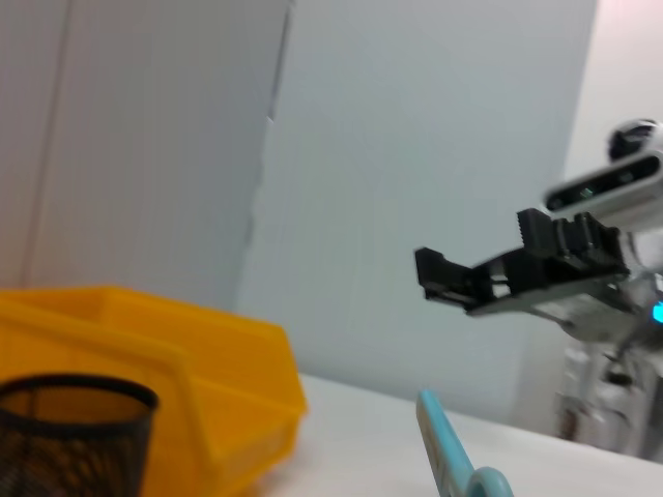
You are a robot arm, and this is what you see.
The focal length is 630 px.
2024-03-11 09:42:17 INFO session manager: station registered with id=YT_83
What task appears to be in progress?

Robotic tabletop manipulation

Distance, the point seen at (206, 383) to the pen holder seen at (73, 434) (cm)? Return JSON.

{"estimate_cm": 24.3}

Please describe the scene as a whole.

A yellow-orange bin and a black mesh cup stand on the left of a white surface, while a robotic arm with a black gripper reaches in from the right. A slender light blue object rises from the bottom edge of the view. Pale grey panels form the background.

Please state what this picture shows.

The picture shows a white work surface with a yellow-orange bin, a black mesh cup and a robotic arm with a dark gripper.

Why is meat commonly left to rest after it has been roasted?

Resting allows the juices to redistribute, so that less liquid is lost when the meat is carved.

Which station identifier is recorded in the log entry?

The recorded station identifier is YT_83.

